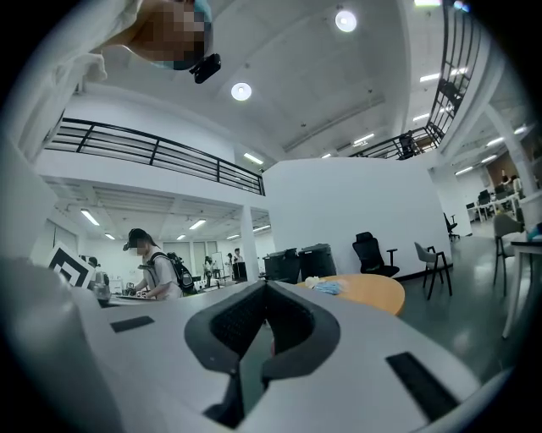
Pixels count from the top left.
(1) What depth would a depth sensor at the camera report for the spot at pixel <370, 167> (metres)?
Solution: 2.10m
(2) What depth would a depth sensor at the camera report for the spot at pixel <349, 225> (metres)?
Solution: 2.34m
(3) What depth would a depth sensor at the camera report for the spot at pixel <229, 156> (metres)?
Solution: 3.62m
(4) What depth would a depth sensor at the camera report for the spot at pixel <256, 276> (metres)?
Solution: 2.75m
(5) What depth would a depth sensor at the camera report for the spot at pixel <380, 260> (metres)?
Solution: 1.78m
